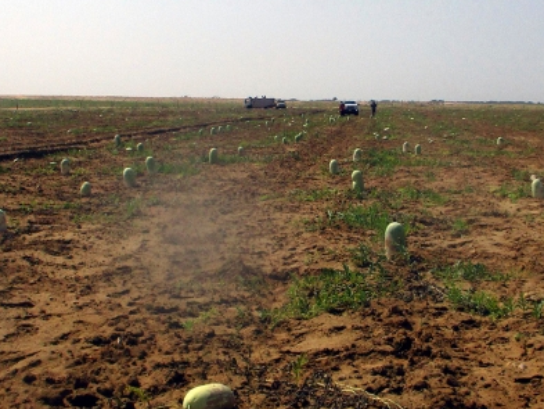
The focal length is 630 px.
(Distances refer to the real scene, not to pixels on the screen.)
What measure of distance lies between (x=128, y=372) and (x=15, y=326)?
5.24 ft

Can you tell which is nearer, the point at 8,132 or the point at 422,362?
the point at 422,362

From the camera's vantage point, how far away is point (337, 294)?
6.53 m

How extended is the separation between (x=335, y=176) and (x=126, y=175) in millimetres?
4775

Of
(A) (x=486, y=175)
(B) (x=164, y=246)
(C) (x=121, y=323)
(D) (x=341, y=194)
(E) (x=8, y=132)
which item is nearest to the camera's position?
(C) (x=121, y=323)

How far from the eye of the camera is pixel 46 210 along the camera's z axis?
1130 centimetres

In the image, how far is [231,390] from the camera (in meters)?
4.49

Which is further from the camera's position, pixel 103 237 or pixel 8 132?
pixel 8 132

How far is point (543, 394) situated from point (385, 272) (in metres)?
2.96

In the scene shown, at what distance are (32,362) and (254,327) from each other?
1.86 m

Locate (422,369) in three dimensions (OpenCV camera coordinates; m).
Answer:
(1.15, 1.26, 4.74)

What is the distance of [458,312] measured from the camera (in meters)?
5.91

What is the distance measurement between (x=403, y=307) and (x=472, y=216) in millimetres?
4375

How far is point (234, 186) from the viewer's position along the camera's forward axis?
1381cm

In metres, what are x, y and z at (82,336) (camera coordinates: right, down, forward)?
(-1.65, 1.15, 5.65)

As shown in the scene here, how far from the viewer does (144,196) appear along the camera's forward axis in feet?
41.2

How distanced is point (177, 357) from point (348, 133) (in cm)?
2592

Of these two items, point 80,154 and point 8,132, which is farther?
point 8,132

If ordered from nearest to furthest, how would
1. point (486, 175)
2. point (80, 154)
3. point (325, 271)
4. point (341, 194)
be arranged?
1. point (325, 271)
2. point (341, 194)
3. point (486, 175)
4. point (80, 154)

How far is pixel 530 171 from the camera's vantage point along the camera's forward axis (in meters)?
15.0

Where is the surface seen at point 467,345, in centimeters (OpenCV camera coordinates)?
(163, 118, 517)

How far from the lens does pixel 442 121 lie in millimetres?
42208

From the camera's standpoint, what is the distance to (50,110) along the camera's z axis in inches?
2309
